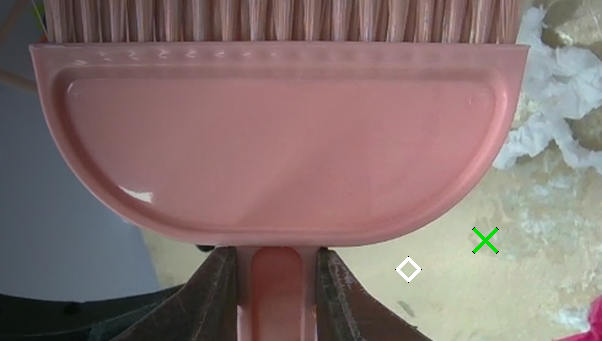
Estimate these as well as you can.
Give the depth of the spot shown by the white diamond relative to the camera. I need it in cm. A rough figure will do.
Somewhere near 34cm.
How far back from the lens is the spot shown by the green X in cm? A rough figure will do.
Estimated at 29cm.
